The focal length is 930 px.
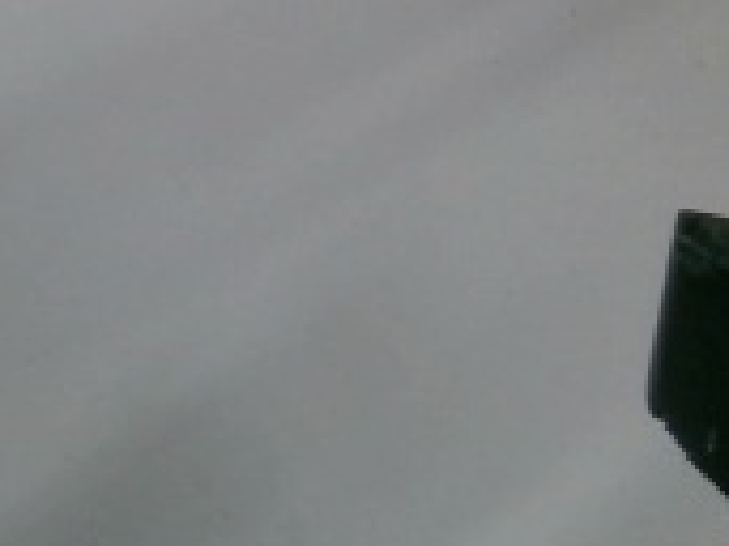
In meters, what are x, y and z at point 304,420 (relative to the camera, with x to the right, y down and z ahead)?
(-0.011, 0.024, 0.157)

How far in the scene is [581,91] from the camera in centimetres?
20.3

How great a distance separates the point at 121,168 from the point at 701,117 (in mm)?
118

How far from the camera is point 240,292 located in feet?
0.548

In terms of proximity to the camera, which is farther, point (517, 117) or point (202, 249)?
point (517, 117)

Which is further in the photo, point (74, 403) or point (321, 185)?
point (321, 185)

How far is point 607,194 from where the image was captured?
191mm

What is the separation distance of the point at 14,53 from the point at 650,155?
131 mm

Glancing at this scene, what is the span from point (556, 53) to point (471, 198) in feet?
0.146

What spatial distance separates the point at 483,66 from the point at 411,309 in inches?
2.43

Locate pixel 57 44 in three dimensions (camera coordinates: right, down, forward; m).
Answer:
(-0.065, -0.049, 0.188)

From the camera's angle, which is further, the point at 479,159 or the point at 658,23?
the point at 658,23

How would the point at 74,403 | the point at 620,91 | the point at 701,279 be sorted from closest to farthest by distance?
1. the point at 701,279
2. the point at 74,403
3. the point at 620,91

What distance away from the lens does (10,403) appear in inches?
5.85

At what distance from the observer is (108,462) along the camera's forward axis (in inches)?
5.80

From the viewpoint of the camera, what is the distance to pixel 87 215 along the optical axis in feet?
0.554

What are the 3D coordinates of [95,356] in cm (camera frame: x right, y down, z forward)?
(-4.6, 1.5, 15.6)

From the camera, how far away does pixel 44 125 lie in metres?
0.177

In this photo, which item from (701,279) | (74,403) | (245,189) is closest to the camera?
(701,279)

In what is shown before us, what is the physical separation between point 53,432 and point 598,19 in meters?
0.147

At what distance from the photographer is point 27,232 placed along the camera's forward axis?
0.165 meters

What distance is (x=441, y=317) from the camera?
0.563ft
